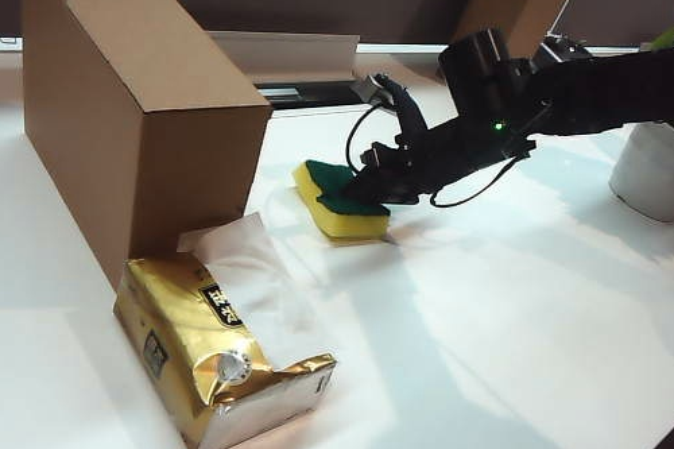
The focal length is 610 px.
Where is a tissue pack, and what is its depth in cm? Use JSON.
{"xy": [223, 393], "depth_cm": 37.4}
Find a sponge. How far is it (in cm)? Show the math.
Position in the image: (343, 217)
Endpoints: (302, 164), (371, 238)
Size in the image = √((371 − 302)² + (238 − 164)²) = 101 px
True size ≈ 10.6 cm
Distance from the camera = focal length × true size ÷ size in the image = 610 × 10.6 ÷ 101 = 64.0 cm
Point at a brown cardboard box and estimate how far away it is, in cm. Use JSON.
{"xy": [144, 123], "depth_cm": 36.6}
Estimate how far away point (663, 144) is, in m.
0.852
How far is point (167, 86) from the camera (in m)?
0.389
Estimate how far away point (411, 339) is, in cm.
55.2
